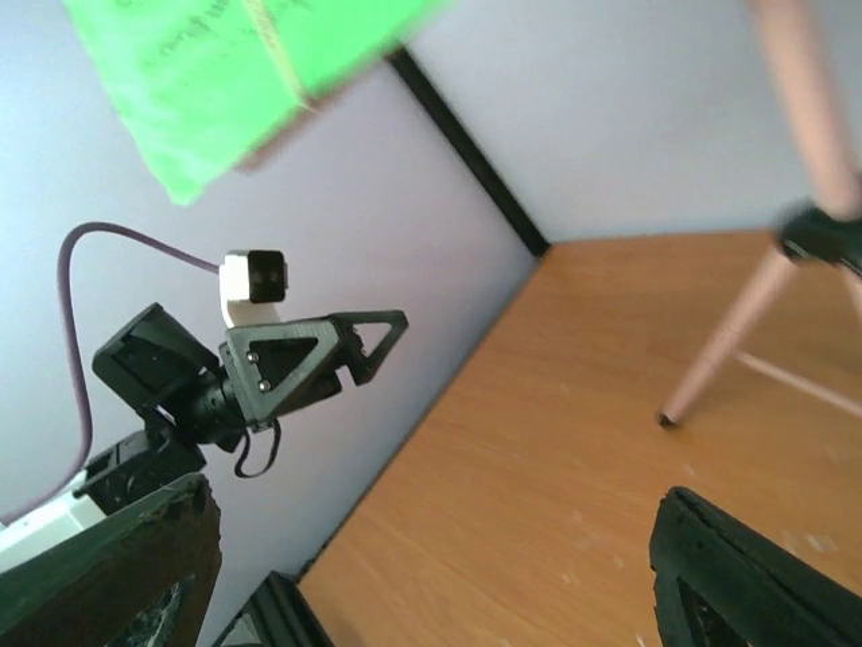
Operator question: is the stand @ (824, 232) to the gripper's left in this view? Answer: No.
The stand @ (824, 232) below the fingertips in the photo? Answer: No.
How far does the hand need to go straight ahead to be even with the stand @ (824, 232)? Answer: 0.178m more.
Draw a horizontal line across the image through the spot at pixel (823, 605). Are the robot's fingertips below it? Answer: No.
